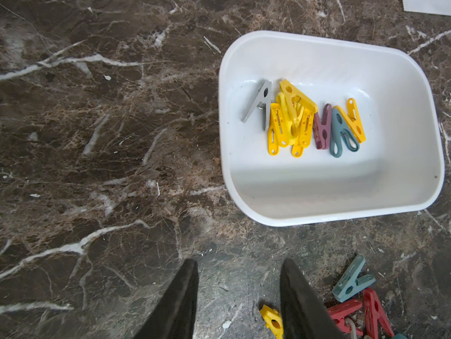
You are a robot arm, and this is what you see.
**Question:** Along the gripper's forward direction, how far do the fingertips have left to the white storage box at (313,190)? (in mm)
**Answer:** About 141 mm.

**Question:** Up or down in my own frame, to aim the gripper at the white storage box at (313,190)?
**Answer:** Down.

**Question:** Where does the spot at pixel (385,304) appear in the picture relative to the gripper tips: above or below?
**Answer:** Below.

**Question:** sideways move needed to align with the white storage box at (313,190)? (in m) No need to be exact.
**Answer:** Right 0.09 m.

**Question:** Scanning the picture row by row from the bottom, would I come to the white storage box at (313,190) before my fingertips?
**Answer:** No.

